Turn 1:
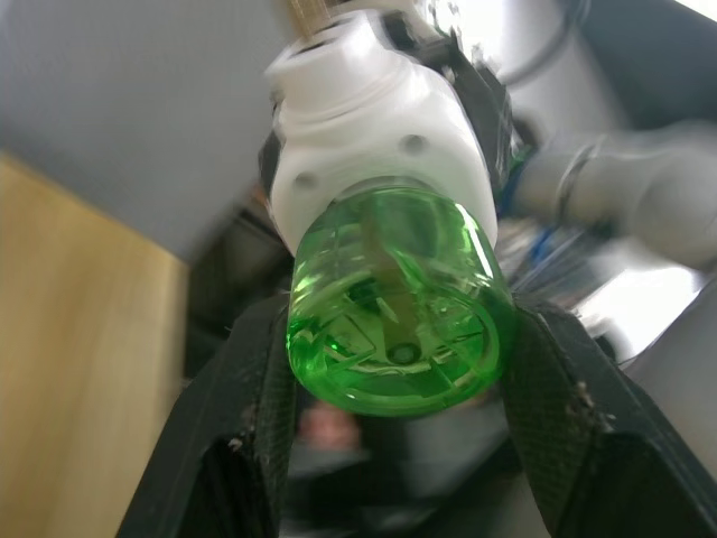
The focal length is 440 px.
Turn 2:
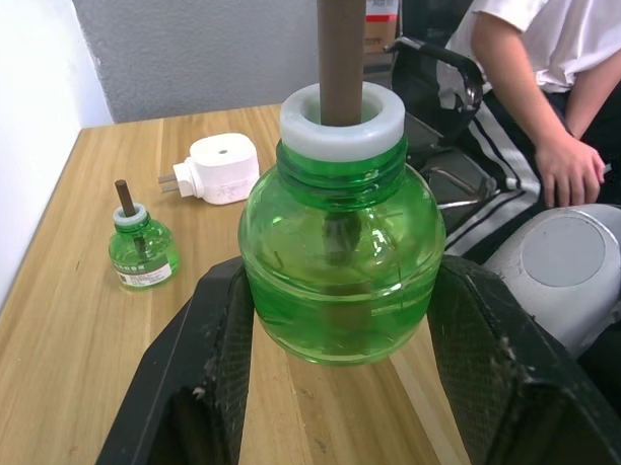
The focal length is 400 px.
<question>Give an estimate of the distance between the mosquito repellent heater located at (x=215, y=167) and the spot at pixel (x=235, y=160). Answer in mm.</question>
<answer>18 millimeters</answer>
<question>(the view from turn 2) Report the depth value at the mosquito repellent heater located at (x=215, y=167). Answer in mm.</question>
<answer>323 millimeters</answer>
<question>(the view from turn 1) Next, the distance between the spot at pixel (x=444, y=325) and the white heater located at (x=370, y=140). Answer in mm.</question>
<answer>45 millimeters</answer>
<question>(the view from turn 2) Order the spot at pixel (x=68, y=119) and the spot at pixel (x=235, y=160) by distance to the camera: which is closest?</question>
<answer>the spot at pixel (x=235, y=160)</answer>
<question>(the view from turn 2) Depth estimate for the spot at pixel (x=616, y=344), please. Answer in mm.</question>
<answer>300 millimeters</answer>
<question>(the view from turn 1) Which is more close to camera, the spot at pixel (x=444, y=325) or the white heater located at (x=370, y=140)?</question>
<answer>the spot at pixel (x=444, y=325)</answer>
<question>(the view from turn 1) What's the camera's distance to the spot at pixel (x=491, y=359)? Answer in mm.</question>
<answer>80 millimeters</answer>
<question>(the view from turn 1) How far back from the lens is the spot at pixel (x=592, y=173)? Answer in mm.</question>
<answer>260 millimeters</answer>
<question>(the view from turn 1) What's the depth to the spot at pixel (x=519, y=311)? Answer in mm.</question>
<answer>78 millimeters</answer>
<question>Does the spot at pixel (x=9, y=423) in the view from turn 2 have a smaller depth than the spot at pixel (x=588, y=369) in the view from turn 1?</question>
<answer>no</answer>
